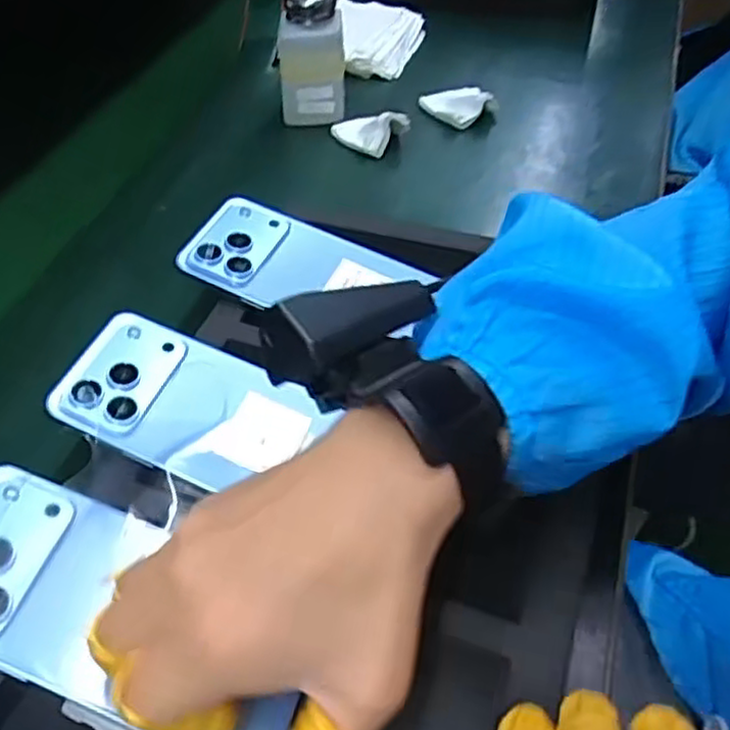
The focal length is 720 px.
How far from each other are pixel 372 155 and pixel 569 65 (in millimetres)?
228

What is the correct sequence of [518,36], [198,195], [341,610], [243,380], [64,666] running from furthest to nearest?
[518,36] > [198,195] > [243,380] > [64,666] > [341,610]

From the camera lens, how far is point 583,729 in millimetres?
237

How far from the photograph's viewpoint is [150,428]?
1.118ft

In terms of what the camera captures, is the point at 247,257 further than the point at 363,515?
Yes

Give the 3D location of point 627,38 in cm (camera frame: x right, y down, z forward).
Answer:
(23.7, -30.4, 70.7)

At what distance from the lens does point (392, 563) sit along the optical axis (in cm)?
23.8

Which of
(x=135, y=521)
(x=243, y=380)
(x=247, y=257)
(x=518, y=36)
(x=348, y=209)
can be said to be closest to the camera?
(x=135, y=521)

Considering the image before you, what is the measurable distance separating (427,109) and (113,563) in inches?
18.24

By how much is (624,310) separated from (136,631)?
204mm

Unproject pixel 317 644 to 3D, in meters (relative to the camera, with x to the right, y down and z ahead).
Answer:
(-0.016, 0.087, 0.227)

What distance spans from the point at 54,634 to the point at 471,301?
0.210m

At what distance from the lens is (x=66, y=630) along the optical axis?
0.278 metres

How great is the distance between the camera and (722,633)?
0.477m

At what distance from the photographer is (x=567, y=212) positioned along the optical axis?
0.994 ft

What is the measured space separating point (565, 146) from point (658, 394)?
346 mm

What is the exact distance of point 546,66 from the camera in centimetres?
66.7

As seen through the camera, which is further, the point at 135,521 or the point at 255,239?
the point at 255,239

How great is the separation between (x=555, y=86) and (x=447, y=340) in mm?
447

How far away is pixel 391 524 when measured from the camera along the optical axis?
0.240 metres

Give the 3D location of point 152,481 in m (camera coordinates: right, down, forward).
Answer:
(-0.101, 0.055, 0.332)

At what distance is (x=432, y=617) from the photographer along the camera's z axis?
295 mm

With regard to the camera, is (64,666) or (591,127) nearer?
(64,666)
